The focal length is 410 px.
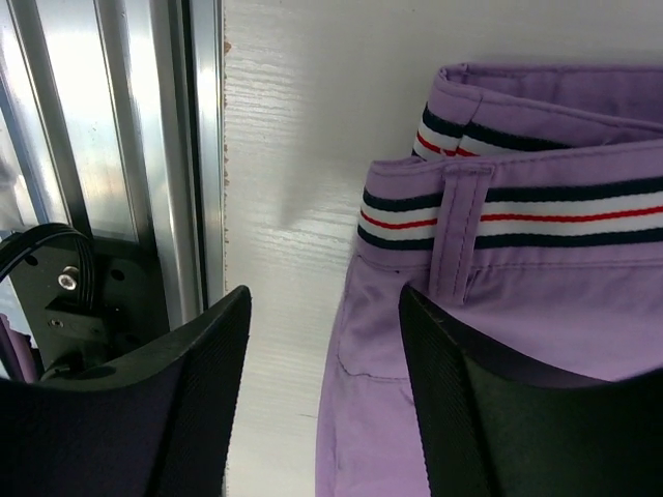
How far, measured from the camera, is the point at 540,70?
4.74 inches

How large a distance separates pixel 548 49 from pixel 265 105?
0.300ft

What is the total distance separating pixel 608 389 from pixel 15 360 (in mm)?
300

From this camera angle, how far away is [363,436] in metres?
0.19

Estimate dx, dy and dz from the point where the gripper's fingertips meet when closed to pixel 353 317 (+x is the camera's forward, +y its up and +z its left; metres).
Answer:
(0.010, -0.008, -0.012)

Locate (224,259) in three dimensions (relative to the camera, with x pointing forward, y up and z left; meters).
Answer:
(0.179, -0.004, 0.048)

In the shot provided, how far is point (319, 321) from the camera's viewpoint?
0.19 meters

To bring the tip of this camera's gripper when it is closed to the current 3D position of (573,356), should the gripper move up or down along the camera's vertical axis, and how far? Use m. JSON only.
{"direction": "down", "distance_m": 0.022}

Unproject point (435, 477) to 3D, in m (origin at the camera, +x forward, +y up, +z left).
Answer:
(0.104, -0.058, -0.027)

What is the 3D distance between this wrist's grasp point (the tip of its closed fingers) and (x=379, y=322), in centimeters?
2.5

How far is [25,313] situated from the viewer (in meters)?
0.20

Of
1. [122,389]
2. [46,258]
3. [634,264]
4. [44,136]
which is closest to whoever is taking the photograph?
[122,389]

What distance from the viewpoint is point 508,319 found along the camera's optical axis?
147 millimetres

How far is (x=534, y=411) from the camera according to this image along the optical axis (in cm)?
5.4

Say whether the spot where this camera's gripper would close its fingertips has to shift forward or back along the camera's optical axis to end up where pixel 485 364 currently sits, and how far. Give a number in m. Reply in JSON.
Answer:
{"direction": "back", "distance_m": 0.069}

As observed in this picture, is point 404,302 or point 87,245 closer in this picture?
point 404,302

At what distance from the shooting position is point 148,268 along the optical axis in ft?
0.60

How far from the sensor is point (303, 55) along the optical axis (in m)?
0.13

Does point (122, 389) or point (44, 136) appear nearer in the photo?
point (122, 389)

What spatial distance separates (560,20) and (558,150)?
0.125ft

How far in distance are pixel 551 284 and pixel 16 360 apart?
0.29m

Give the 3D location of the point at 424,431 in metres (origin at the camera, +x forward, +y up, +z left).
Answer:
(0.116, -0.052, -0.026)

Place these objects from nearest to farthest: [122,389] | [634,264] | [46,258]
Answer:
1. [122,389]
2. [634,264]
3. [46,258]

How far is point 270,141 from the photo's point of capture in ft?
0.48

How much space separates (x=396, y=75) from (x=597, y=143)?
0.07 meters

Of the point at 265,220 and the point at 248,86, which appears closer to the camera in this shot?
the point at 248,86

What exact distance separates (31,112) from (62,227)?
0.146ft
